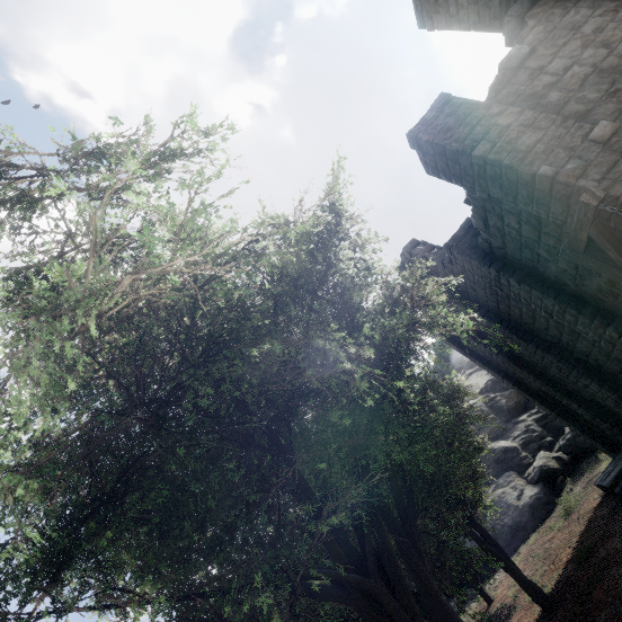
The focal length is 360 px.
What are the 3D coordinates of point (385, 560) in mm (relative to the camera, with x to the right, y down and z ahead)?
(1212, 4062, 6039)

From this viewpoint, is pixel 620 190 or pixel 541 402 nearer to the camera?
pixel 620 190

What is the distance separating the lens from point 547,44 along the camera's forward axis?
7.92 m

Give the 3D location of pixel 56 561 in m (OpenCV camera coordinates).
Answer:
(-2.10, 2.06, 3.00)

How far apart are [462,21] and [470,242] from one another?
256 inches

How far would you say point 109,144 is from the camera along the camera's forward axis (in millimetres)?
3730

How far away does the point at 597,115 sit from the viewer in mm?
6795

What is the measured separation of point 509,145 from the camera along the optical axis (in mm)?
7040

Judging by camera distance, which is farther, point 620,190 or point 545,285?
point 545,285

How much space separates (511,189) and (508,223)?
209 cm

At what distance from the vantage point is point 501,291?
40.0ft

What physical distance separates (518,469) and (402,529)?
2831 centimetres

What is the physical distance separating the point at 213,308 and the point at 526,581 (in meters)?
17.4

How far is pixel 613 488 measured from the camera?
16329 mm

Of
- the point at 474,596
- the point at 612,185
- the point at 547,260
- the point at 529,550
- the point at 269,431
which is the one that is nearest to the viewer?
the point at 269,431

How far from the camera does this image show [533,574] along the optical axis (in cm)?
1828

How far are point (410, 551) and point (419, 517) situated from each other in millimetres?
2664

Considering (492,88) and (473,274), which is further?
(473,274)

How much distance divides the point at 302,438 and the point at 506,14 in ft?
36.0

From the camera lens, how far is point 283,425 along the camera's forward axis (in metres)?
4.76

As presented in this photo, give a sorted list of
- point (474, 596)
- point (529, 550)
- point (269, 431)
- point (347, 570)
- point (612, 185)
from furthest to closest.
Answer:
point (474, 596) → point (529, 550) → point (612, 185) → point (347, 570) → point (269, 431)

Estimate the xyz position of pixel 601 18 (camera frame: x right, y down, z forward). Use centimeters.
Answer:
(612, -620, 755)

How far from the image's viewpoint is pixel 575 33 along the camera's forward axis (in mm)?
7699
